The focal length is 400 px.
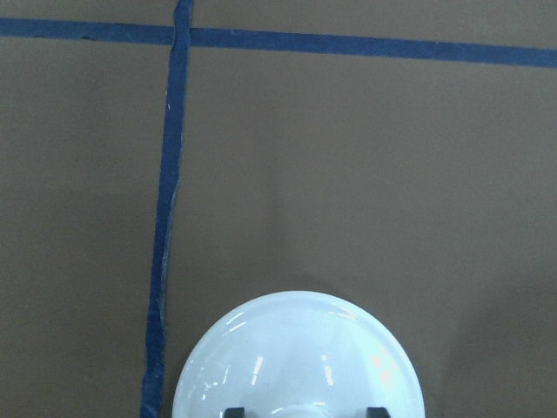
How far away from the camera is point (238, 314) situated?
0.186 metres

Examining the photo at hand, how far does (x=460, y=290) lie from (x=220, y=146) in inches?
5.22

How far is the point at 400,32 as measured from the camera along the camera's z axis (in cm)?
20.2

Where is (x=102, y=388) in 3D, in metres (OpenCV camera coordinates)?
(-0.081, 0.081, 0.185)

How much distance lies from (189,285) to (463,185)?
139 millimetres

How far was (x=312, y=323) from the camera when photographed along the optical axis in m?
0.184

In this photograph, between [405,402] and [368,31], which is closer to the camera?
[405,402]

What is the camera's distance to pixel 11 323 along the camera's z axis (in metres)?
0.188

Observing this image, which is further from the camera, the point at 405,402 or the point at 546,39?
the point at 546,39

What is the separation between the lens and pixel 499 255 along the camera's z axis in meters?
0.191

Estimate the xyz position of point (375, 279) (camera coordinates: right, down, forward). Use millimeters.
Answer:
(45, 32, 190)

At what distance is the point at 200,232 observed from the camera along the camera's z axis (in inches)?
7.57

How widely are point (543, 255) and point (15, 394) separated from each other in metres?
0.255

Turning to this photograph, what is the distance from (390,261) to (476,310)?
0.046m

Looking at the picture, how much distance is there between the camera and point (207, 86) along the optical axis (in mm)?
199

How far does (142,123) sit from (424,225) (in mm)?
144

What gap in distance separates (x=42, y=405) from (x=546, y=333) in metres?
0.235

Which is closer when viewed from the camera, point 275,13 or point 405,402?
point 405,402

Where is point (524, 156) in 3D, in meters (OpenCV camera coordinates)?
(0.119, -0.027, 0.196)

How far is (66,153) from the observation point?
0.196 meters

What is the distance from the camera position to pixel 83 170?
0.195 meters
